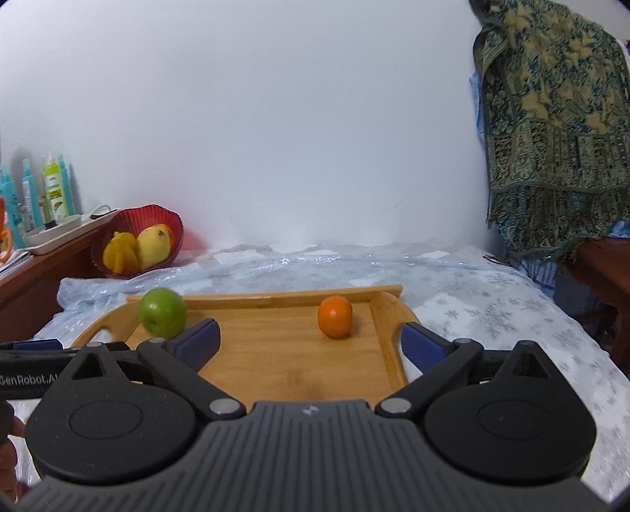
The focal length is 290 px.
<question>With the camera looking straight north, which compass direction, west or east, leads from the apple @ (162, 308) toward the small orange @ (335, 308)?</question>
<answer>east</answer>
<question>Which side of the apple @ (162, 308) needs a block so the small orange @ (335, 308) can't slide sideways into it, right or left, from the camera's view?</question>
<answer>right</answer>
